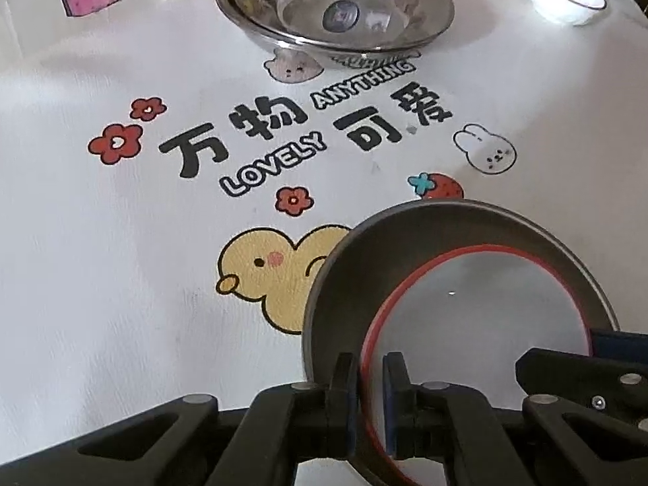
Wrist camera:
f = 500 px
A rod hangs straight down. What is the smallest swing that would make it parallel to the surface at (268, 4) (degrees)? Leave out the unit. 65
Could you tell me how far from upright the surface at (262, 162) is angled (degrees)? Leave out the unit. 90
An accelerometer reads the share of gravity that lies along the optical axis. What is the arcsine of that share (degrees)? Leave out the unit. 56
